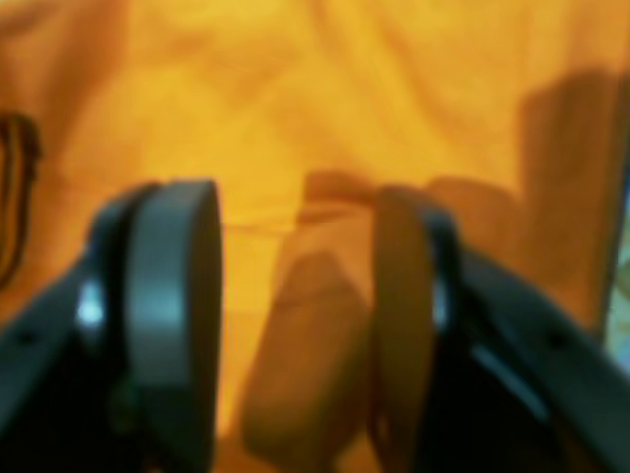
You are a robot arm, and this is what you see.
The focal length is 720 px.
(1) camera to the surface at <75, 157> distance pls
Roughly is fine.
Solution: ~18cm.
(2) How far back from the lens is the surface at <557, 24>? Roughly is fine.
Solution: ~16cm.
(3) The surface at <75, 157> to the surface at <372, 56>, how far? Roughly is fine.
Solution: ~8cm.
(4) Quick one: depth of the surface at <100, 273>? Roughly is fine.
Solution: ~9cm.
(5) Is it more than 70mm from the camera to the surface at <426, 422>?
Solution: Yes.
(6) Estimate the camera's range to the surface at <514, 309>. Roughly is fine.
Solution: ~9cm.
